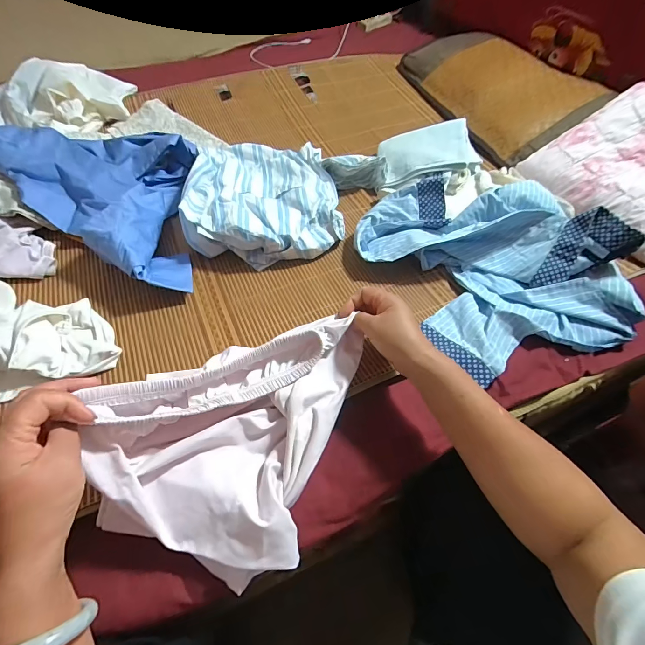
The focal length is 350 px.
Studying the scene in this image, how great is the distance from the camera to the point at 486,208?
0.61 metres

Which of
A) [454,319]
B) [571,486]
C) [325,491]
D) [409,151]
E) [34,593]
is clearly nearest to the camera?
[34,593]

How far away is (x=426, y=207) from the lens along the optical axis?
0.66 meters

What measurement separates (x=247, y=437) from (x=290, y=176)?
532 millimetres

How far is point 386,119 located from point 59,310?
0.91 metres

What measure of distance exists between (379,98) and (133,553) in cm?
113.6

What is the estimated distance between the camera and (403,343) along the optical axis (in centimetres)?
39.6

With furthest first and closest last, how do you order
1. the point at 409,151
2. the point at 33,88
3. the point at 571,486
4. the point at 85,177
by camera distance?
1. the point at 33,88
2. the point at 409,151
3. the point at 85,177
4. the point at 571,486

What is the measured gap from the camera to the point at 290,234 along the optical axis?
58.1cm

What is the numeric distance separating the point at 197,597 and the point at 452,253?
58.9 cm

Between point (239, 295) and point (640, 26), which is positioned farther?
point (640, 26)

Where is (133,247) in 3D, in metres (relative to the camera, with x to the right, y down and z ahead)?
(-0.279, -0.111, 0.522)

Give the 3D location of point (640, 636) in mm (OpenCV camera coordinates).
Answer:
(204, 201, 227)

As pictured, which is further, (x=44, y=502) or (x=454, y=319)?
(x=454, y=319)

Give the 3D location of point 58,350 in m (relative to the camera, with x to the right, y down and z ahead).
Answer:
(-0.345, 0.036, 0.463)

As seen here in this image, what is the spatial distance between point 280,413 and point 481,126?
2.897 feet

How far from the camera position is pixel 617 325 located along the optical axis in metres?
0.52

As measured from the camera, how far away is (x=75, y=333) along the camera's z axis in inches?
19.62

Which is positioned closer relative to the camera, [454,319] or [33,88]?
[454,319]

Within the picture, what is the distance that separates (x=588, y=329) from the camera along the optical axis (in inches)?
20.88

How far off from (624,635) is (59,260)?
0.79 metres

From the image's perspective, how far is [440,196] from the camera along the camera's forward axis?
0.65 meters

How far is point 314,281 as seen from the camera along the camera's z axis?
0.60 metres
